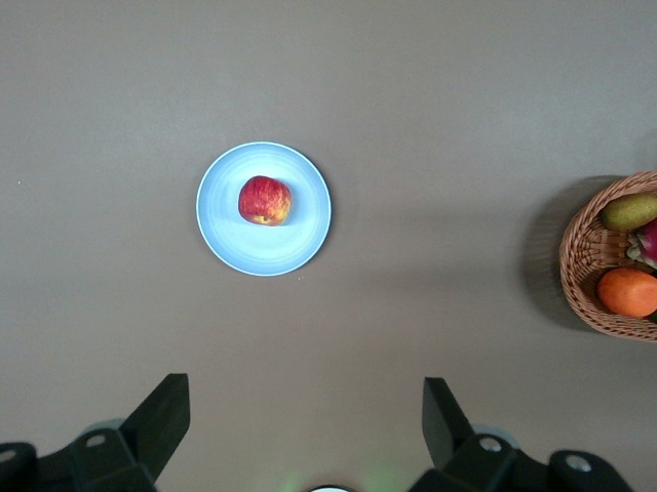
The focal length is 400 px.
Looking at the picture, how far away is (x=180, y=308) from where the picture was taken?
25.26 inches

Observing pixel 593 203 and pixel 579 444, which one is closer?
pixel 593 203

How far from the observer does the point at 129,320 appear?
2.120 feet

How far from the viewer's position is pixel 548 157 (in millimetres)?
593

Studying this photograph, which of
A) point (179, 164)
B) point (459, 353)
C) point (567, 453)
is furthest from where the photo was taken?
point (459, 353)

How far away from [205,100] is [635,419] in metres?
0.87

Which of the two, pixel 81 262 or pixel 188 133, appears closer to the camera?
pixel 188 133

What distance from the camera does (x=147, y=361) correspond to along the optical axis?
2.165 ft

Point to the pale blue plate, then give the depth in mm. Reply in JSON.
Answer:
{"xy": [246, 251], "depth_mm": 611}

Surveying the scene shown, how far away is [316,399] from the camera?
0.67 m

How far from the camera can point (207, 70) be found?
57.1 centimetres

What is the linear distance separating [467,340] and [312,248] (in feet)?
0.98

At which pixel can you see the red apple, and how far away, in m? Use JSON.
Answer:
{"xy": [266, 200], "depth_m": 0.526}

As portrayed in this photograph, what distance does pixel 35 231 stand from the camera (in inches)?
24.33

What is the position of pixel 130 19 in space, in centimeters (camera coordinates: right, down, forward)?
(-28.5, -32.8, 56.0)

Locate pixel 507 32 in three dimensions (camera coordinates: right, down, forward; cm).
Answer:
(25.0, -31.1, 56.1)

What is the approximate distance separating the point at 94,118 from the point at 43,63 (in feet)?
0.33

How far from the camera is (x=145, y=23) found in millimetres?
560

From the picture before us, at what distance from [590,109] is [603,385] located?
1.481ft
